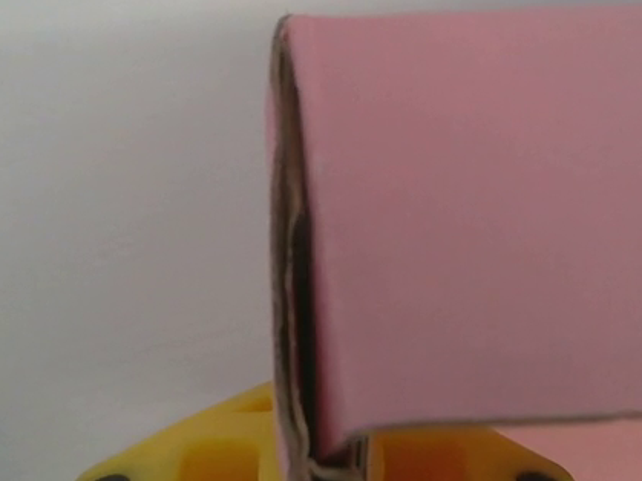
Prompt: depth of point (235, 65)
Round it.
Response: roughly 22 centimetres

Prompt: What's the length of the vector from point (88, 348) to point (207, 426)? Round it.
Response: roughly 12 centimetres

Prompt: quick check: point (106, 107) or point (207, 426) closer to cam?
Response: point (207, 426)

